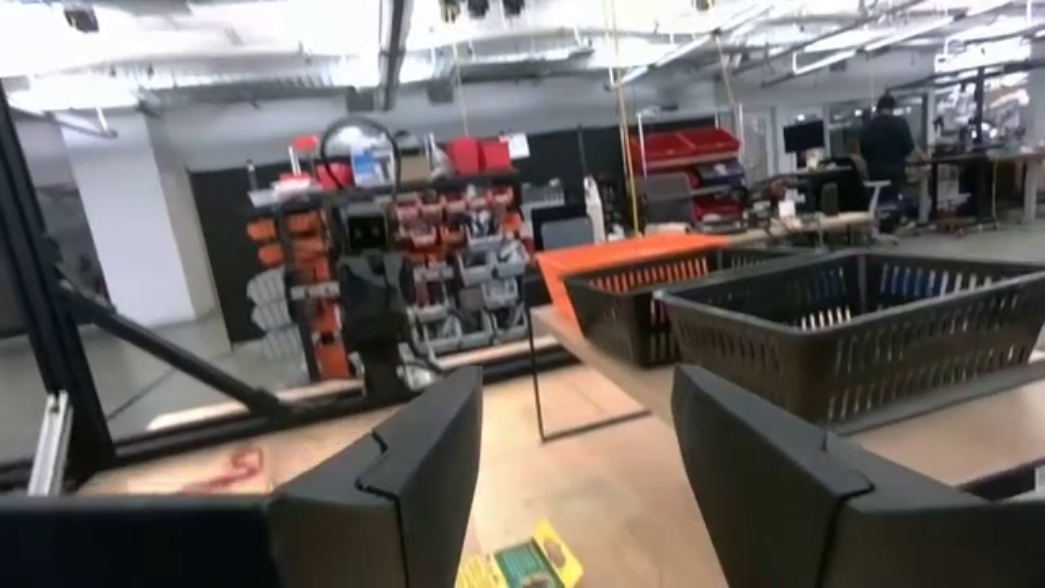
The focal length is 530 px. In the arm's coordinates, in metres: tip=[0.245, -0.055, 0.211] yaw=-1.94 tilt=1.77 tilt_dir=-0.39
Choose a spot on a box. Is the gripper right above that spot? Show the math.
Box: at (534, 564)
Spot straight below the gripper: below the image
Gap right in the image ≈ -0.033 m
Gap up in the image ≈ 0.232 m
Image right, in the arm's axes = (cos(yaw), sin(yaw)) = (cos(-1.94), sin(-1.94)) = (-0.361, -0.933)
Image up, in the arm's axes = (-sin(yaw), cos(yaw)) = (0.933, -0.361)
Move = gap right · image right + gap up · image up = -0.033 · (-0.361, -0.933) + 0.232 · (0.933, -0.361) = (0.228, -0.053) m
Target = tip + move = (0.245, -0.055) + (0.228, -0.053) = (0.473, -0.108) m
Distance to move = √(0.228² + (-0.053)²) = 0.234 m
Lined up (within 0.02 m)? 0.234 ≥ 0.02, so no
